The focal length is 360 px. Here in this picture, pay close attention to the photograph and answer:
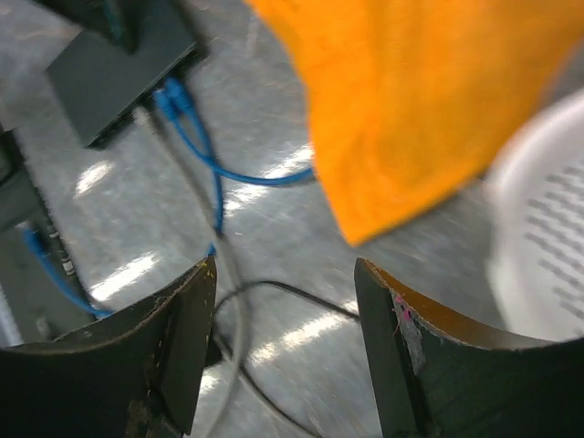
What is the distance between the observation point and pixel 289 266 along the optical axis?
323 mm

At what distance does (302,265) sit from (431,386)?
0.248m

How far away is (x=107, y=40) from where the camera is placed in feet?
1.084

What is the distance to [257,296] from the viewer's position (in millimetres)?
332

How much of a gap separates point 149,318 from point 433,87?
0.770ft

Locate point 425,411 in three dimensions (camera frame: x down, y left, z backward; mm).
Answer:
(41, -29, -76)

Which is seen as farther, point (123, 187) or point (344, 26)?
point (123, 187)

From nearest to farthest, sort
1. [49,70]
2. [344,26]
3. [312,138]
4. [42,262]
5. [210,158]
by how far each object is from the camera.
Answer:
1. [344,26]
2. [312,138]
3. [210,158]
4. [49,70]
5. [42,262]

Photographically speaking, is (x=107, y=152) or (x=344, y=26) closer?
(x=344, y=26)

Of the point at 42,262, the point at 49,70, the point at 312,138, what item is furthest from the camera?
the point at 42,262

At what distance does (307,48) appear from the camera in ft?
0.942

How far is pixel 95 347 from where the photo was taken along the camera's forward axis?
0.208 feet

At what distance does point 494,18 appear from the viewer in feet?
0.703

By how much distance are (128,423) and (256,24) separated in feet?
1.119

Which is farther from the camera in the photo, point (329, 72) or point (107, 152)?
point (107, 152)

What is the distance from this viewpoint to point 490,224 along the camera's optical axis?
0.274 metres

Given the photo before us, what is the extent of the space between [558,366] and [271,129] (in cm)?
30.5

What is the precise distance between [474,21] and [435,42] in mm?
23

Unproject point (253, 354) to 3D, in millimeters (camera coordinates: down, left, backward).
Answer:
(126, 35, -335)

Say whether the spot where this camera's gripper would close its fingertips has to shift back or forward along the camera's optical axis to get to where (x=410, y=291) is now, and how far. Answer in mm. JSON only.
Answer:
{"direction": "back", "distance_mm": 42}

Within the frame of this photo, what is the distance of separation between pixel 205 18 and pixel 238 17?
3.5cm

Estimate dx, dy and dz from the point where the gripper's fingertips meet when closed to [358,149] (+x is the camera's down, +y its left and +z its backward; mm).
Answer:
(-76, -55, -131)

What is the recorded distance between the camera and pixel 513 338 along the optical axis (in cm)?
7.1

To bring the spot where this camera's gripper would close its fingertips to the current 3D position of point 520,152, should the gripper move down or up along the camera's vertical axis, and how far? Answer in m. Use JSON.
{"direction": "up", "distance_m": 0.058}

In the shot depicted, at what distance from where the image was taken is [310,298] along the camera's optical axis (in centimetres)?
31.6

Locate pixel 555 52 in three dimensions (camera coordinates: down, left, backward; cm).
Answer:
(-11.7, -18.4, -24.6)

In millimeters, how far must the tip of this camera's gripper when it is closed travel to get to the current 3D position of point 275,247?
178
